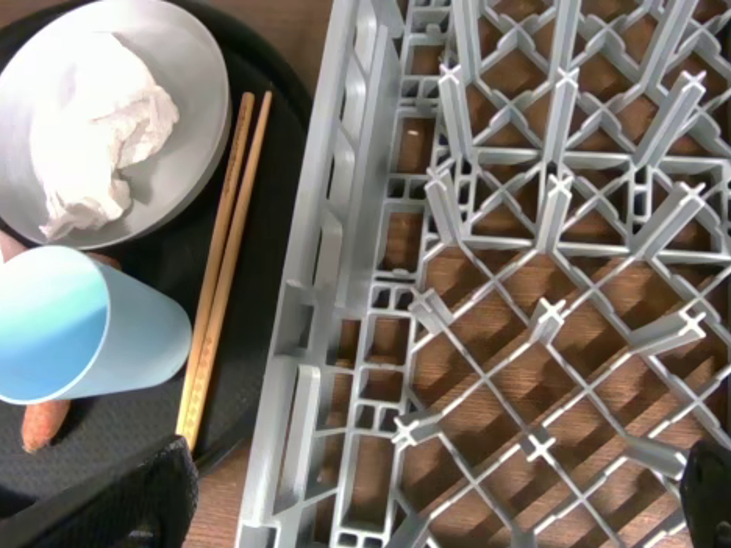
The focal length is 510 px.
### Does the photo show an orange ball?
No

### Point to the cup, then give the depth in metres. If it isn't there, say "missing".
(71, 338), 0.298 meters

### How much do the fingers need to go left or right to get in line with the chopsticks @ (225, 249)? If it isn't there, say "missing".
0.137 meters left, roughly.

